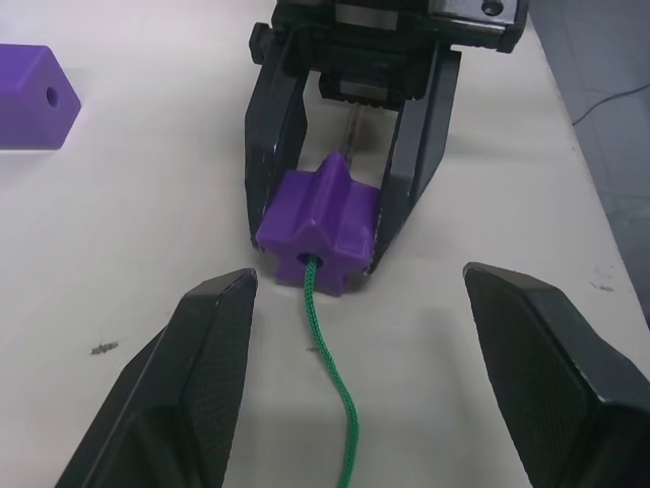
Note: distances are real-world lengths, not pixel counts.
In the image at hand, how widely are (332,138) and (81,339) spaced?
4.60 inches

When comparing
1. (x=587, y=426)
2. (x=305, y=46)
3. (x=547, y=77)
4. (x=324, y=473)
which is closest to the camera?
(x=587, y=426)

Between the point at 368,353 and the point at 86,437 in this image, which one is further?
the point at 368,353

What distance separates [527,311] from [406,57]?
0.306ft

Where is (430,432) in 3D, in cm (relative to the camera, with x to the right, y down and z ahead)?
(2.8, 5.1, 10.6)

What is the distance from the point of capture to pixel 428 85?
0.120m

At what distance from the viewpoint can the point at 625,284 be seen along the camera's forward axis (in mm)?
134

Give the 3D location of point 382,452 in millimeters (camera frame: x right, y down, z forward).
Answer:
(15, 55, 104)

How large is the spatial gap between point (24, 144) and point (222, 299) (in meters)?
0.147

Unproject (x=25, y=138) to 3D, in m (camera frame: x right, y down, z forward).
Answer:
(-0.122, -0.042, 0.161)

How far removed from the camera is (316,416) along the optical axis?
109 mm

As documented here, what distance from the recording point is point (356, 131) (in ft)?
0.561

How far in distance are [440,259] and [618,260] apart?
0.214 ft

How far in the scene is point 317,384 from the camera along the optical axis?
113 mm

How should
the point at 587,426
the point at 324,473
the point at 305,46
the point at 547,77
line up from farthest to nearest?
1. the point at 547,77
2. the point at 305,46
3. the point at 324,473
4. the point at 587,426

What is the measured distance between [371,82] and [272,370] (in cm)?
10.2

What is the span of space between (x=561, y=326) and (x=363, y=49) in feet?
0.339

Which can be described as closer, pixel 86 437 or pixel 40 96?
pixel 86 437

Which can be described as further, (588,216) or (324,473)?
(588,216)

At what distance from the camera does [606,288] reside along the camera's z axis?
0.439 ft

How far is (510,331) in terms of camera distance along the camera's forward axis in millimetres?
75

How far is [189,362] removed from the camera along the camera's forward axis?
0.060 m

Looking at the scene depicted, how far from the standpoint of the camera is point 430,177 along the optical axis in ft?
0.368
